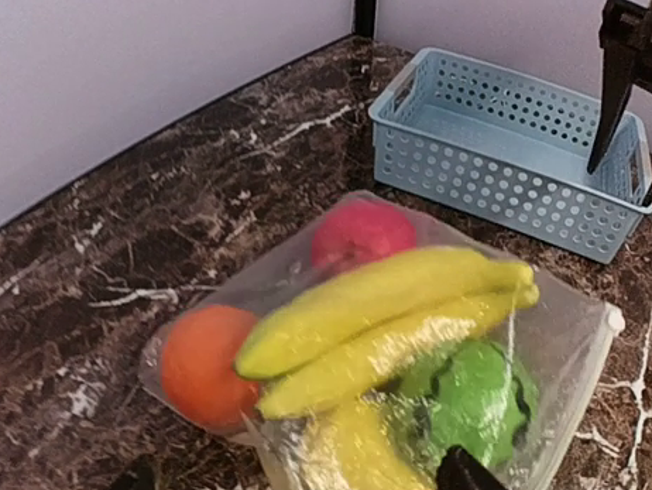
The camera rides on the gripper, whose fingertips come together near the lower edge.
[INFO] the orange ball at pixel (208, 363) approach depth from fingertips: 133 millimeters
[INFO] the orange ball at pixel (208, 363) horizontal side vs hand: left
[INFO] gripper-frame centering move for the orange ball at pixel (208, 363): left 48 millimeters; down 83 millimeters
